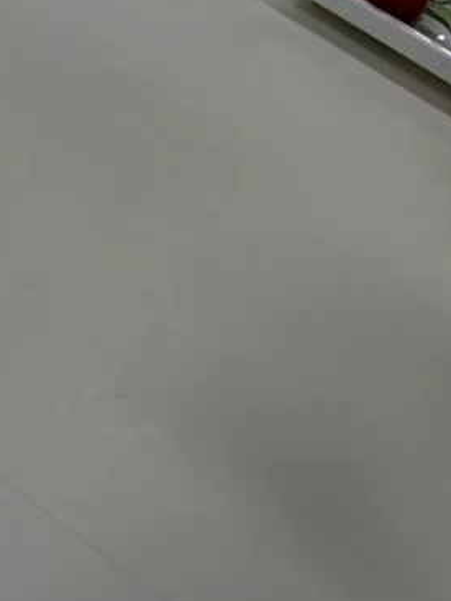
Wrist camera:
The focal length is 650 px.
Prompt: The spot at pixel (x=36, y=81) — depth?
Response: 43.1 cm.

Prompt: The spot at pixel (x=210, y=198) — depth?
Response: 41.5 cm.

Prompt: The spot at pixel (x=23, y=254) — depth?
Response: 35.1 cm.

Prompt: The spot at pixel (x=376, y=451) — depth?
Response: 34.3 cm.

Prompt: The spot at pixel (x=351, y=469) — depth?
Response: 33.3 cm.

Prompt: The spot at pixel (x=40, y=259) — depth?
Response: 35.2 cm.

